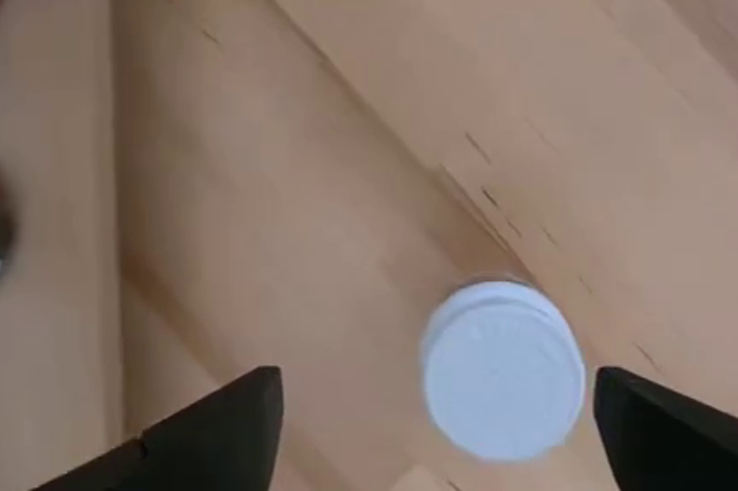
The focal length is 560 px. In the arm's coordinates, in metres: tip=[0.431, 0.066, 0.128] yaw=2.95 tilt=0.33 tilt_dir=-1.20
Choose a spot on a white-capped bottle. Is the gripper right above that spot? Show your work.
White-capped bottle: at (503, 368)
Going straight down, the gripper lands at: (459, 349)
Error right in the image ≈ 0.012 m
Error up in the image ≈ -0.005 m
Image right, in the arm's axes = (cos(yaw), sin(yaw)) = (cos(2.95), sin(2.95)) = (-0.982, 0.190)
Image up, in the arm's axes = (-sin(yaw), cos(yaw)) = (-0.190, -0.982)
Move = error right × image right + error up × image up = 0.012 × (-0.982, 0.190) + (-0.005) × (-0.190, -0.982) = (-0.011, 0.007) m
Goal = tip + move = (0.431, 0.066) + (-0.011, 0.007) = (0.420, 0.073) m
Distance to move = √((-0.011)² + 0.007²) = 0.013 m
Lined up (within 0.02 m)? 0.013 < 0.02, so yes
